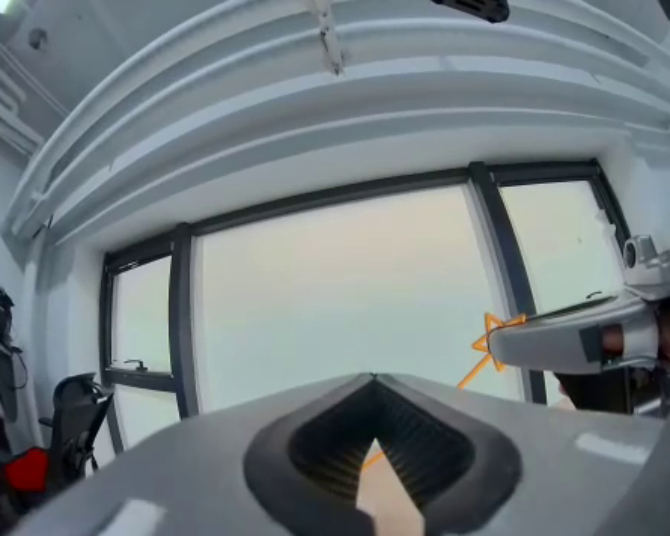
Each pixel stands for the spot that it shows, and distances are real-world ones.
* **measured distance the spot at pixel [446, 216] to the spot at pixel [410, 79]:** 0.614 metres
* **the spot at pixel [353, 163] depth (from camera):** 0.890 metres
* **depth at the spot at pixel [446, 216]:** 0.956 metres
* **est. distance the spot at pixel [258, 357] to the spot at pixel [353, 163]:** 0.974 metres
